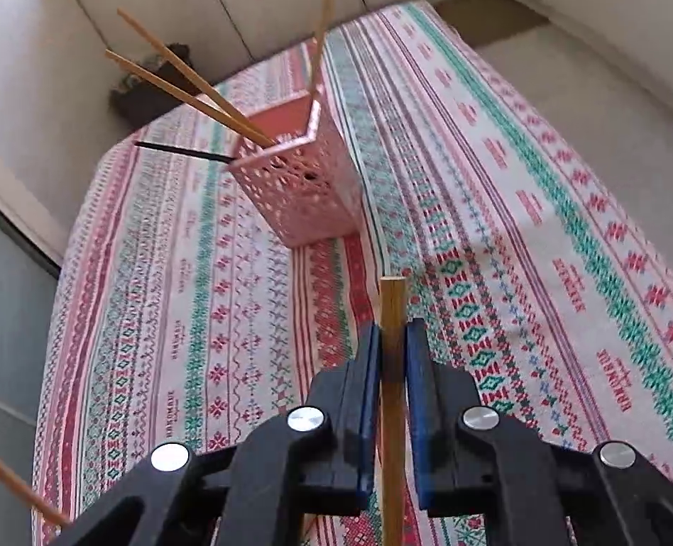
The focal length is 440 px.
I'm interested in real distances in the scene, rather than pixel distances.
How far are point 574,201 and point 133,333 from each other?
402 mm

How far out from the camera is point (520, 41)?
931 millimetres

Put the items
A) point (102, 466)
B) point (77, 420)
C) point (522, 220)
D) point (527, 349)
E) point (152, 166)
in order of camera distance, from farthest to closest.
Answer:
point (152, 166), point (77, 420), point (102, 466), point (522, 220), point (527, 349)

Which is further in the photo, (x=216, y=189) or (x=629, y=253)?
(x=216, y=189)

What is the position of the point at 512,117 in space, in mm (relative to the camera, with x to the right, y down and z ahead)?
(154, -137, 346)

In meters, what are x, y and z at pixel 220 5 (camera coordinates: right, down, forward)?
(-0.380, -0.795, 1.118)

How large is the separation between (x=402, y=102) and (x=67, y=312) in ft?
1.51

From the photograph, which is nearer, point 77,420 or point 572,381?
point 572,381

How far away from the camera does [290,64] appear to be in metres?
0.57

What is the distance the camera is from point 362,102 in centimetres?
45.0

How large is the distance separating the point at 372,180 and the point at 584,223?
185 millimetres

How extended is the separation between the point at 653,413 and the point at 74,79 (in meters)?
1.27

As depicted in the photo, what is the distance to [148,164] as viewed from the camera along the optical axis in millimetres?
583

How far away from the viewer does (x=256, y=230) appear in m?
0.40

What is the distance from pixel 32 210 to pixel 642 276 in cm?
73.7

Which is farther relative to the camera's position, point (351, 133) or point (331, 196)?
point (351, 133)

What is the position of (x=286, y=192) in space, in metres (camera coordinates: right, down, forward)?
(-0.037, -0.059, 0.318)

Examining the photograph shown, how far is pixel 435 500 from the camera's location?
5.8 centimetres

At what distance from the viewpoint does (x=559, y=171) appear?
29.4cm

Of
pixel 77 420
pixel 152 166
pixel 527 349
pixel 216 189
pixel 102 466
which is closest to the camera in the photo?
pixel 527 349

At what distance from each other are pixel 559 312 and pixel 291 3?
1280mm

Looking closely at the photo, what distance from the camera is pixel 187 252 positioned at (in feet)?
1.41

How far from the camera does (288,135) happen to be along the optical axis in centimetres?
34.4
